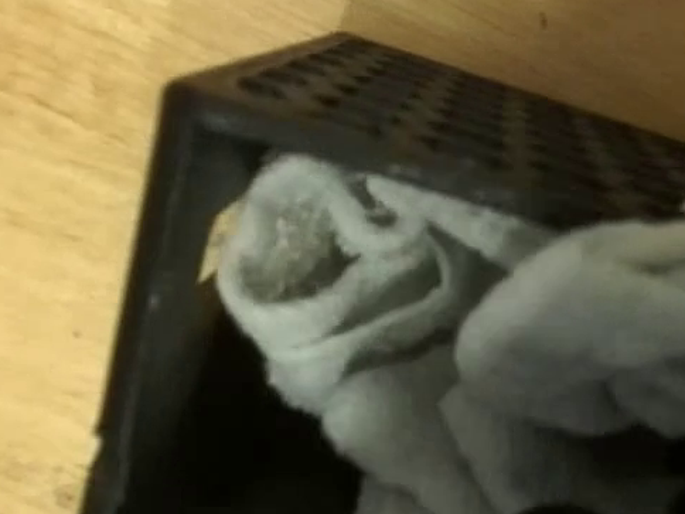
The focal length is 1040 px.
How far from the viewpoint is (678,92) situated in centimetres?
25.8

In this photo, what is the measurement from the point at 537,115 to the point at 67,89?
4.63 inches

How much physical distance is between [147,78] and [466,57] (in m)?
0.077

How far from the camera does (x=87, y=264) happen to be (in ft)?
0.912

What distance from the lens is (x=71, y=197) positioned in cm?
27.5

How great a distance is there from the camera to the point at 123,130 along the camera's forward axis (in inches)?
10.63

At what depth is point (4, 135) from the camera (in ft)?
0.894

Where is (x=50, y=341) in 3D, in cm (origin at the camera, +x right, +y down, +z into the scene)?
(-7.3, 2.2, 28.3)

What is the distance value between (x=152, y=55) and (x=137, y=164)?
0.027 meters

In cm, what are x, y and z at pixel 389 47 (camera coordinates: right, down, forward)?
(1.2, -5.1, 25.8)

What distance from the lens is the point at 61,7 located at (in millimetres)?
265

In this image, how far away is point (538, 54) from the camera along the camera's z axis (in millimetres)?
259

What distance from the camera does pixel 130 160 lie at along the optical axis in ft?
0.891

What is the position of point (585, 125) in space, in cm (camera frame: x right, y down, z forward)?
(5.4, -2.9, 22.7)

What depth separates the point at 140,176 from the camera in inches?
10.72
